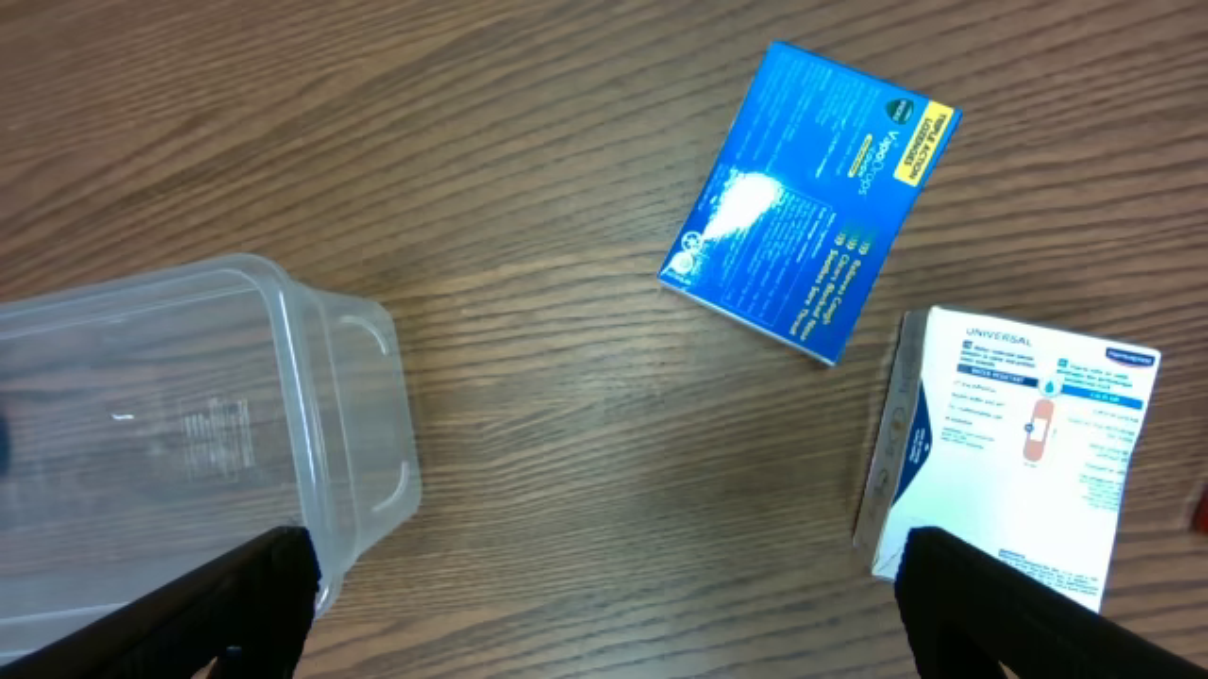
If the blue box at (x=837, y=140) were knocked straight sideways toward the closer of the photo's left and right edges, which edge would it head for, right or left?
right
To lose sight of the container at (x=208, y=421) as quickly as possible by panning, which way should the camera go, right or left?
right
